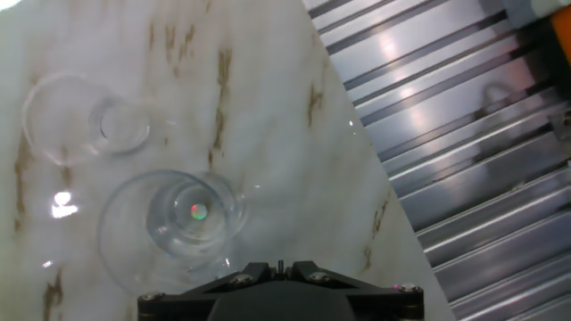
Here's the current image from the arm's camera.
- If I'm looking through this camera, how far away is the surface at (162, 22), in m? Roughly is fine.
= 0.40
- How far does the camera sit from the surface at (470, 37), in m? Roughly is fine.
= 0.40
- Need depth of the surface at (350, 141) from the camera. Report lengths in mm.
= 403
